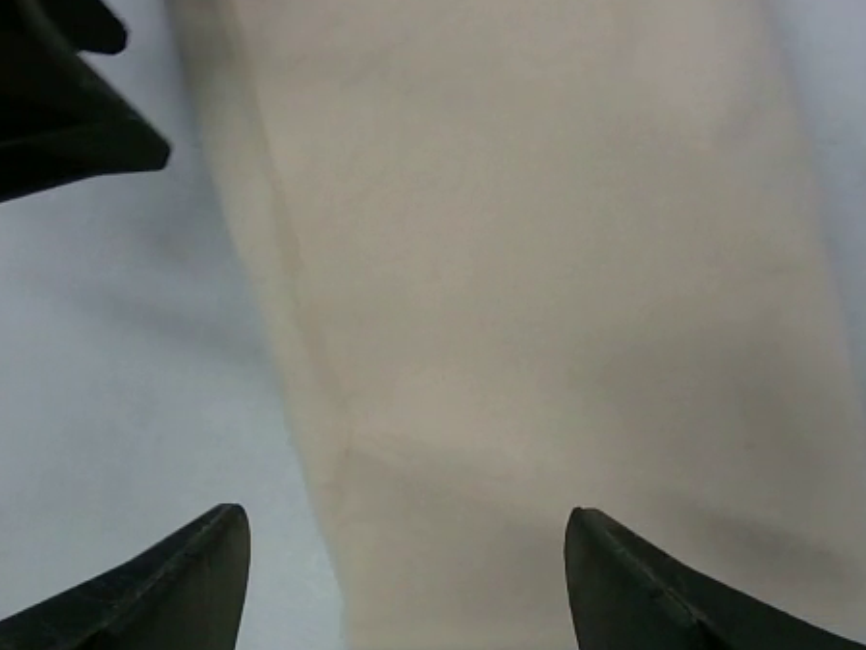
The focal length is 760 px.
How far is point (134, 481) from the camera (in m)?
0.383
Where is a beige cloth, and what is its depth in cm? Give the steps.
Pixel: (515, 186)
Edge pixels: (274, 348), (816, 227)
Size in the image = √((816 − 274)² + (348 − 227)²) = 555 px
Physical size ≈ 22.1 cm
Distance = focal length × physical size / size in the image = 760 × 22.1 / 555 = 30.3 cm
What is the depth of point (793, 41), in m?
0.260
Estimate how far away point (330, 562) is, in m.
0.348
